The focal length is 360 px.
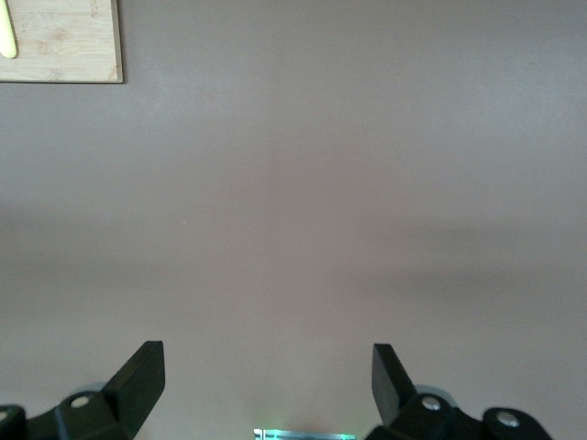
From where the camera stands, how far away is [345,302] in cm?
61.7

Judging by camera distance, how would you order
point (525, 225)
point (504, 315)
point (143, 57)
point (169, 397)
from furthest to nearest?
point (169, 397) > point (504, 315) > point (525, 225) > point (143, 57)

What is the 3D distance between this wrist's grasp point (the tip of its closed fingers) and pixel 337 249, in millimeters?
440

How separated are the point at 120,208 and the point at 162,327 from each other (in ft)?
0.744

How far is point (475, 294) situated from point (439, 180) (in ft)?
0.692

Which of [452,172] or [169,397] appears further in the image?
[169,397]

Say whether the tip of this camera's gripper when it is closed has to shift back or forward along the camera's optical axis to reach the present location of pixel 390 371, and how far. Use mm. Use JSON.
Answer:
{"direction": "back", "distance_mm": 40}

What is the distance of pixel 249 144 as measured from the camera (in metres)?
0.562

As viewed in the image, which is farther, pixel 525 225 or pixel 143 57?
pixel 525 225

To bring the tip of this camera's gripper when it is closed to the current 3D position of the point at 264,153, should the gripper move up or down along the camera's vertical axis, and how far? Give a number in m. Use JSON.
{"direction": "up", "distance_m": 0.168}

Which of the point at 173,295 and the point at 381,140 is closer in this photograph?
the point at 381,140

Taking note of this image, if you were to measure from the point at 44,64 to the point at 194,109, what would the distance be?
0.770ft

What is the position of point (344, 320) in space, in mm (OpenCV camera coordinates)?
(85, 174, 625)

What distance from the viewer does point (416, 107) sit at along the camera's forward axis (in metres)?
0.540

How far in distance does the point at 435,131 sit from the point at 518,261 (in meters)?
0.263

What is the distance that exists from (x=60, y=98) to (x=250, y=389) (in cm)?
59.8

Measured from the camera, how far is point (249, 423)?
684 mm

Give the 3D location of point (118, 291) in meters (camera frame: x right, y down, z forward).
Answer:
(-0.316, 0.126, 0.630)

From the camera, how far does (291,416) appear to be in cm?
67.7

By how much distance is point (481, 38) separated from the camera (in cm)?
51.4

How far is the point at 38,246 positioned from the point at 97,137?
228mm

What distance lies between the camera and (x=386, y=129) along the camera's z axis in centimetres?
54.9

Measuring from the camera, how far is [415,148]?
554 mm

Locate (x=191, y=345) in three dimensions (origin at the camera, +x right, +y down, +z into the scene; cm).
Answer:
(-19.2, 22.7, 64.9)

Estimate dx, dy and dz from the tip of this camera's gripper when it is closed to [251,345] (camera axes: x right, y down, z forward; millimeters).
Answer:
(-69, 165, 480)

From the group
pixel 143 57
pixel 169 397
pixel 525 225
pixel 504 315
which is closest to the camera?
pixel 143 57

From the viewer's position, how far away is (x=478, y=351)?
62.9cm
